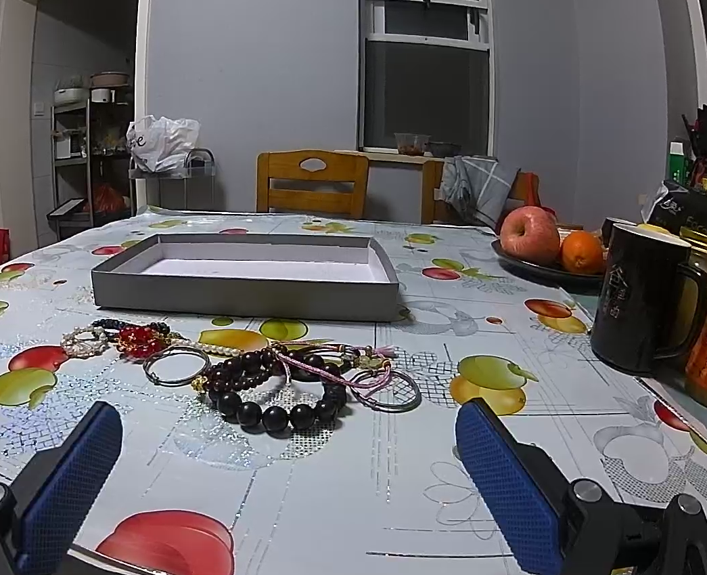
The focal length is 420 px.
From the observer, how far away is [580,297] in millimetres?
493

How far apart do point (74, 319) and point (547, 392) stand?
0.41 metres

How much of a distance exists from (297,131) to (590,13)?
1285 millimetres

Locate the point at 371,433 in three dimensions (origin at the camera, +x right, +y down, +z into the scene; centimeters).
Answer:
(1.2, 8.2, 22.5)

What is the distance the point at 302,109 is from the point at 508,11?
0.96 metres

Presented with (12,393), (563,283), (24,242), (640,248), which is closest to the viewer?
(12,393)

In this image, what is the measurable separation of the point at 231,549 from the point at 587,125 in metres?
1.69

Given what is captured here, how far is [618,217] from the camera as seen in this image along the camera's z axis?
113.6 cm

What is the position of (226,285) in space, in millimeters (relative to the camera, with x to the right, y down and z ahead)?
(-111, -2, 355)

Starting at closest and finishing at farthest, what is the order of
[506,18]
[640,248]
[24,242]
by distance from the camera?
[640,248] < [506,18] < [24,242]

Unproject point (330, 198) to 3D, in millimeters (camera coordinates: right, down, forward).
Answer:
(-78, -315, 1460)

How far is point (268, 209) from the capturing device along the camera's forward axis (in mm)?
1510

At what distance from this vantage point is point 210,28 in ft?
4.59

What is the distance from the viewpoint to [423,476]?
19.3 cm

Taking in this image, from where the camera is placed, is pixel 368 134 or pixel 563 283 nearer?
pixel 563 283

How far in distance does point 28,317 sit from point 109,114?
268.0 centimetres

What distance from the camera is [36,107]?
1910mm

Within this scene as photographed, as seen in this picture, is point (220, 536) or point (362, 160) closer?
point (220, 536)

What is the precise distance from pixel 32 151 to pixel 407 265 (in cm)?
265.5

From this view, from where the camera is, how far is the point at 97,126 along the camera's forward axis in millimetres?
2217

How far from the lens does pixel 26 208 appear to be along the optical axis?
2.02 m

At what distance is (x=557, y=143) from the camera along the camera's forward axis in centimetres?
145.4

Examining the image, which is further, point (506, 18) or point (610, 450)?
point (506, 18)
